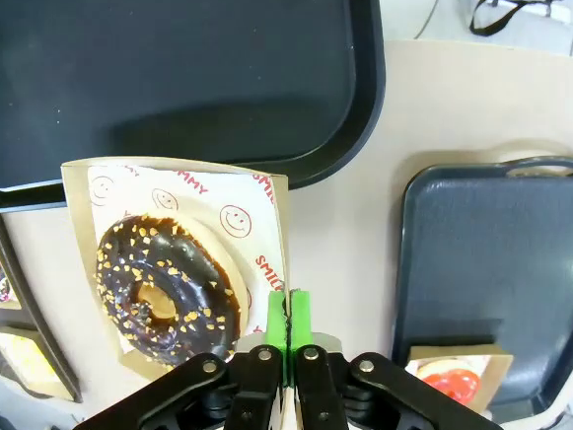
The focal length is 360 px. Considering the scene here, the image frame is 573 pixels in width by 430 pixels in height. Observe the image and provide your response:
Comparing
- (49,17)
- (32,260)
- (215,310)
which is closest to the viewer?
(215,310)

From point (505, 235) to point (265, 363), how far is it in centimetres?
30.8

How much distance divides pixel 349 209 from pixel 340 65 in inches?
5.04

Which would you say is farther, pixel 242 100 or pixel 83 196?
pixel 242 100

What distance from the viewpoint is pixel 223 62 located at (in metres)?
0.274

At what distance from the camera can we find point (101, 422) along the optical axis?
70mm

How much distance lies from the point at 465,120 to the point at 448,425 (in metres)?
0.272

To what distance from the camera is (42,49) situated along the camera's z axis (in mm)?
278

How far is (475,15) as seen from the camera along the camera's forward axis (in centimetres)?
24.1

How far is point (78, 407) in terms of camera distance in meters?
0.550

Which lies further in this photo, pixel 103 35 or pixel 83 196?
pixel 103 35

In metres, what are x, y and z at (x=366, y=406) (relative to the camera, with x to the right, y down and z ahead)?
(0.023, 0.055, 0.091)

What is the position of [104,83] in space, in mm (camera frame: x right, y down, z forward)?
(-170, -123, 288)

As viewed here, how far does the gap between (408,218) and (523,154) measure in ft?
0.425

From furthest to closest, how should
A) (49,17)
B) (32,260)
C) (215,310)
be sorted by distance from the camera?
(32,260) → (49,17) → (215,310)

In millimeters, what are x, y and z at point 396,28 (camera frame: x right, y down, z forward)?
(91, -153, 255)

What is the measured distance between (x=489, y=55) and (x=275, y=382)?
0.301 meters

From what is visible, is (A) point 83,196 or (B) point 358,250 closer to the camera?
(A) point 83,196

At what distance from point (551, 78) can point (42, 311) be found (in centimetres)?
69.6

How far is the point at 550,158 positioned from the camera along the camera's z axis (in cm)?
24.5

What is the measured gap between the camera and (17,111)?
0.999 feet

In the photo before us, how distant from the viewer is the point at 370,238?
332 mm

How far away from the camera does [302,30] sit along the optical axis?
0.841 feet
